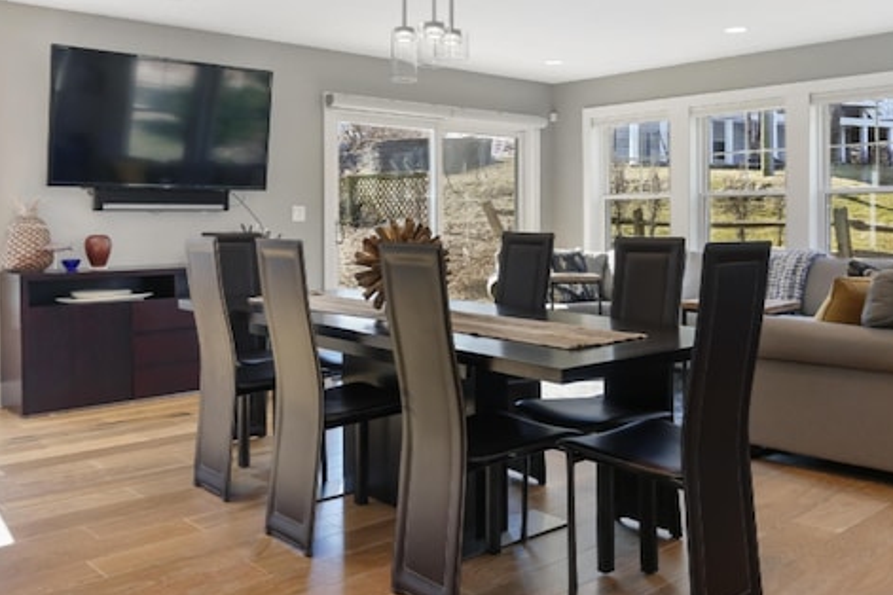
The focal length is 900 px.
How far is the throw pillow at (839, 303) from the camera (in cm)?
394.1
